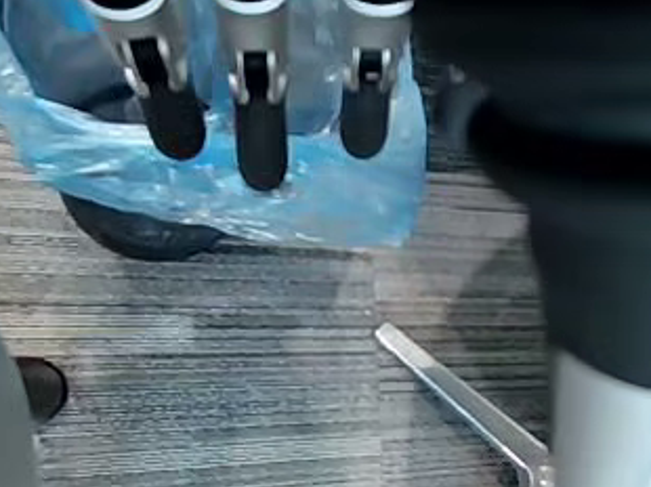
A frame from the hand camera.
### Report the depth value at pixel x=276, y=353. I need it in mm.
611 millimetres.

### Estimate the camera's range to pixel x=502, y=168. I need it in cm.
6.4 centimetres.

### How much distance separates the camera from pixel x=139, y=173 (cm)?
31.6 centimetres.

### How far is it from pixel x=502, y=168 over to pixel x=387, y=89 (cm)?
9.9 centimetres.

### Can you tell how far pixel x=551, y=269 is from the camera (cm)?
7.1 centimetres.

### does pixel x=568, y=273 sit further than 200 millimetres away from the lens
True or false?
False.

